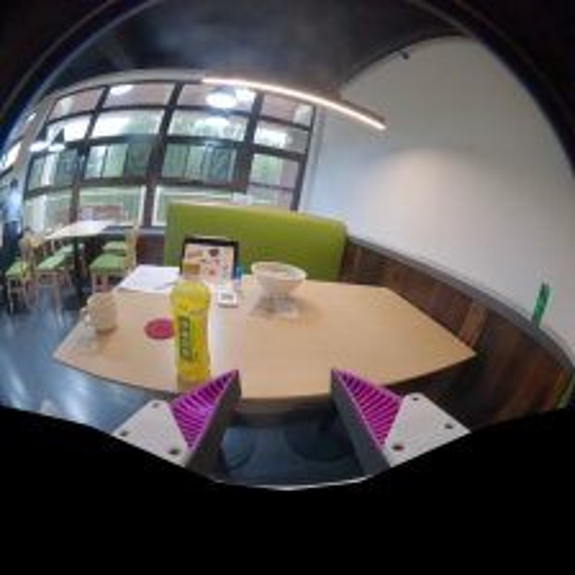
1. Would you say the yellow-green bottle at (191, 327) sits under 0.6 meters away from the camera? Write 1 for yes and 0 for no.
1
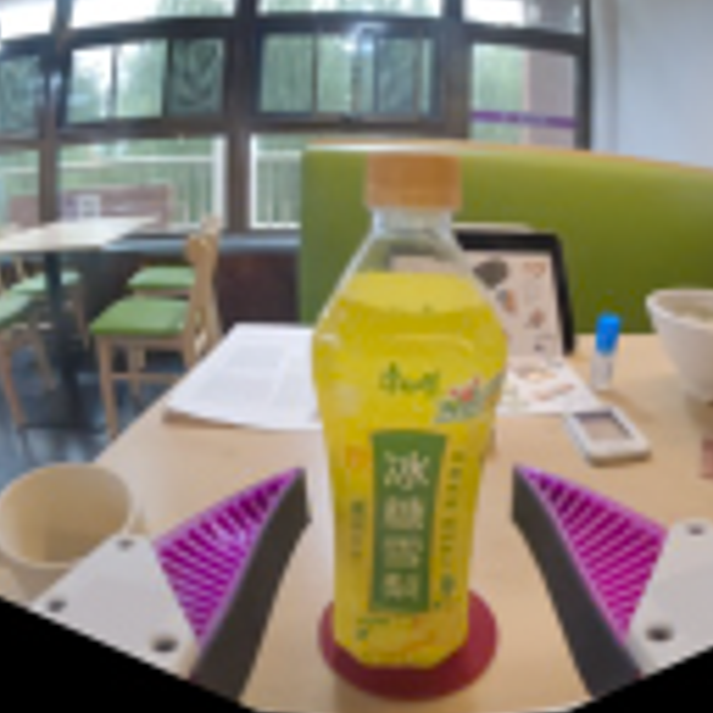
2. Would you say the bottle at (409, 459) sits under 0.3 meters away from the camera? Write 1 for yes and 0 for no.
1
